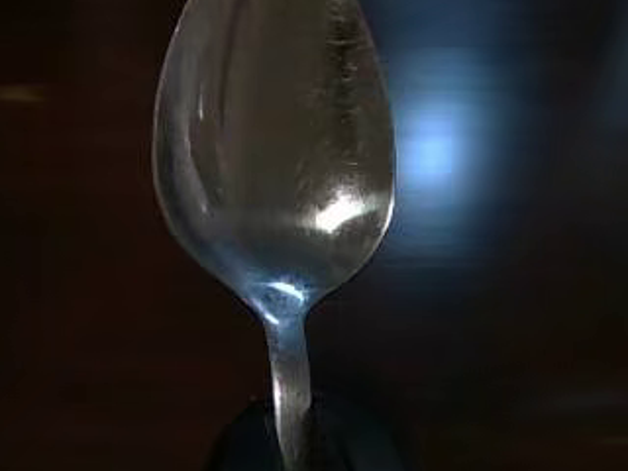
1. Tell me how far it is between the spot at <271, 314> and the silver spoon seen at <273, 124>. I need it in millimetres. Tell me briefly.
The distance is about 29 millimetres.
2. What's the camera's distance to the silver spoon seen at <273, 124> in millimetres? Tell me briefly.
Approximately 122 millimetres.
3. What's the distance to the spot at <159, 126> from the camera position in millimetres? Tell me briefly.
Approximately 122 millimetres.
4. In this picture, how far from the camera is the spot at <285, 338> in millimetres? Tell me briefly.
Around 117 millimetres.
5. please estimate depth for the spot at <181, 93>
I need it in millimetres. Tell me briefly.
Maybe 122 millimetres.
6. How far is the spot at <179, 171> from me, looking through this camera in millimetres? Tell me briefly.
It's about 119 millimetres away.
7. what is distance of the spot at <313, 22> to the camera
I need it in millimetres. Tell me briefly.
It's roughly 127 millimetres from the lens.
